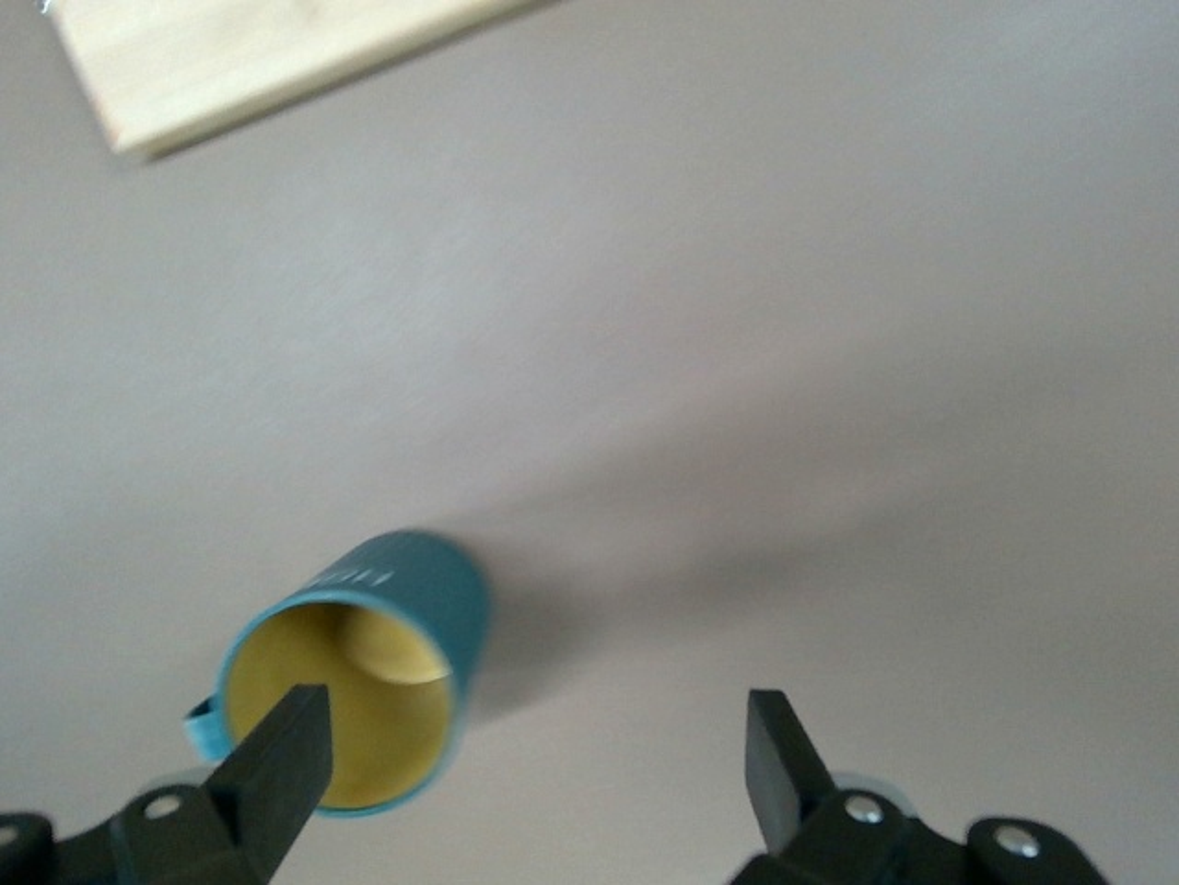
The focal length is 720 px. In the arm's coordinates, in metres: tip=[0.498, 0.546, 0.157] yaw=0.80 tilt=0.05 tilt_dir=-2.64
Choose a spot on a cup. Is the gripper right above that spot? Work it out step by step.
Cup: pixel (360, 673)
Going straight down, the gripper lands at: (584, 536)
Error right in the image: about -0.103 m
Error up in the image: about -0.059 m
Image right, in the arm's axes = (cos(yaw), sin(yaw)) = (cos(0.80), sin(0.80)) = (0.697, 0.717)
Image up, in the arm's axes = (-sin(yaw), cos(yaw)) = (-0.717, 0.697)
Move = error right * image right + error up * image up = -0.103 * (0.697, 0.717) + (-0.059) * (-0.717, 0.697) = (-0.029, -0.115) m
New position = tip + move = (0.498, 0.546) + (-0.029, -0.115) = (0.469, 0.431) m
Length of the move = sqrt((-0.029)^2 + (-0.115)^2) = 0.119 m
Lined up (within 0.02 m)? 0.119 >= 0.02, so no
